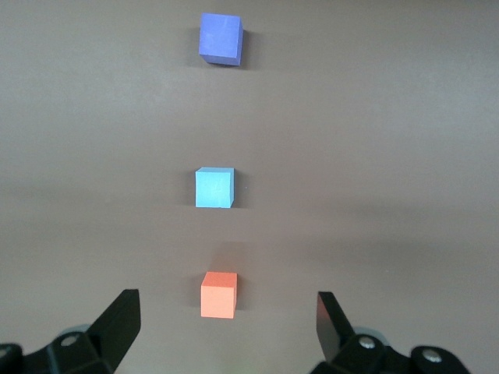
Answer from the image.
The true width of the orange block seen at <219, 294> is 0.066m.
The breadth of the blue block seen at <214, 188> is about 0.065m.
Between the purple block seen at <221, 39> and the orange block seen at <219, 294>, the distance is 0.433m.
